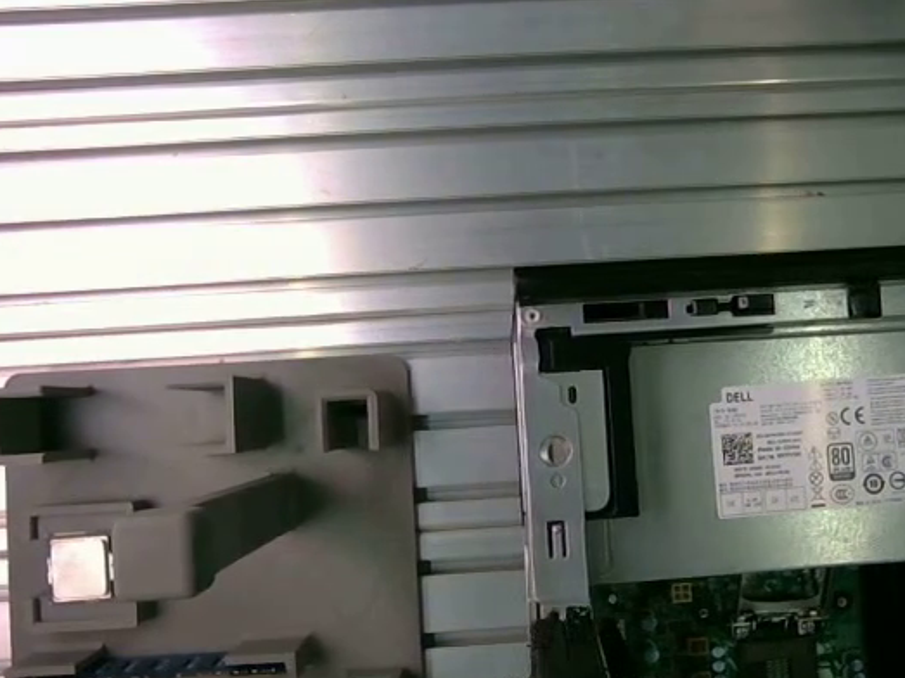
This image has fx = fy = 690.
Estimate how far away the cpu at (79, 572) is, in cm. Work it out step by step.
Physical span: about 3.4 cm
Edges: (79, 535), (79, 601)
Apparent span = 601 - 535 = 66 px
Depth = focal length * physical span / apparent span = 690 * 3.4 / 66 = 35.5 cm
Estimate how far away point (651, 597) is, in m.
0.36
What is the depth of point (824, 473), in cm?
22.2
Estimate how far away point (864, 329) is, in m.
0.22
